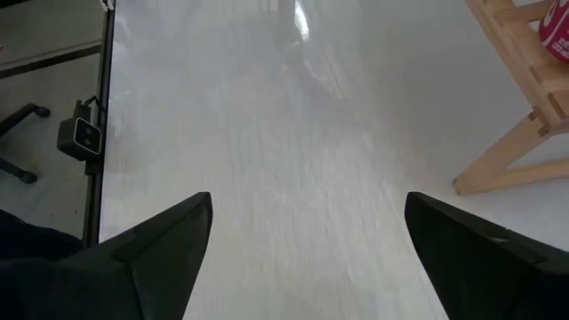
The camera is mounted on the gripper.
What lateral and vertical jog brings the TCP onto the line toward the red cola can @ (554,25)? 0.164 m right, then 0.072 m up.
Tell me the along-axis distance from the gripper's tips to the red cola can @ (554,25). Roughly 0.111 m.
